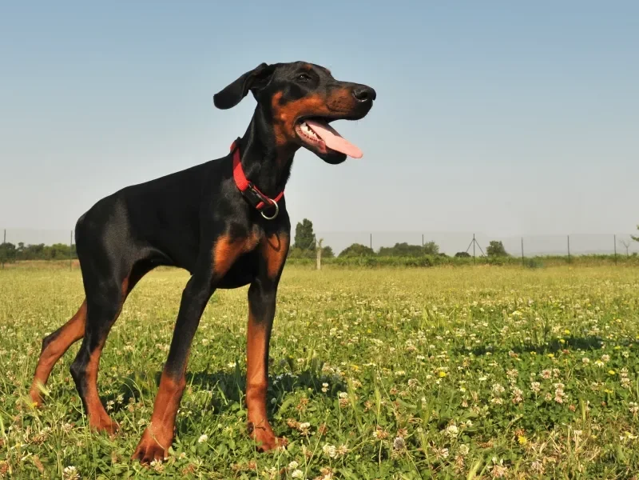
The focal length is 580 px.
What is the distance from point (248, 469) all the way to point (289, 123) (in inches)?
84.0

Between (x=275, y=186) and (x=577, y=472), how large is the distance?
8.20 ft

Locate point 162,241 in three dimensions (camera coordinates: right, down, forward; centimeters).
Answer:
(-118, 1, 437)

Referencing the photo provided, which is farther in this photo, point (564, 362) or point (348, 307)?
point (348, 307)

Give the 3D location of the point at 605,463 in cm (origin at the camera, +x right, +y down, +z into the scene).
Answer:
(170, 133, 354)

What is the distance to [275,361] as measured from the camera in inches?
247

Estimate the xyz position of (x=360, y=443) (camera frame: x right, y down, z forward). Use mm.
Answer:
(257, 1275, 3681)

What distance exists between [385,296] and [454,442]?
973 cm

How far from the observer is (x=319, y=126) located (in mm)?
3680

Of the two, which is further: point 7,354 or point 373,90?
point 7,354

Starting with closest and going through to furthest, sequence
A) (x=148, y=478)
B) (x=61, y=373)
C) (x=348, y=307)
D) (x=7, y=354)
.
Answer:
1. (x=148, y=478)
2. (x=61, y=373)
3. (x=7, y=354)
4. (x=348, y=307)

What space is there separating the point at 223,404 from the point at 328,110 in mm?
2401

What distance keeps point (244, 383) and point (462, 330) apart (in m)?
3.66

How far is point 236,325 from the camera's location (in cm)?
878

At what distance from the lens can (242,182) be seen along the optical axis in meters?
3.82

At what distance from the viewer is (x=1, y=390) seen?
5.00m

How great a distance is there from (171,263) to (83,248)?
82 cm

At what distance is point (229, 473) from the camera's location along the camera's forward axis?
3.47 m

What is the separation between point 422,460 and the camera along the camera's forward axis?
11.8 ft

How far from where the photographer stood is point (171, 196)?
4.37 metres

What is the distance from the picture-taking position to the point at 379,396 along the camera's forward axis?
13.8 ft

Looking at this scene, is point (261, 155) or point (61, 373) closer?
point (261, 155)

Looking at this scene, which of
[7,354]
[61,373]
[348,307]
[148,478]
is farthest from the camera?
[348,307]
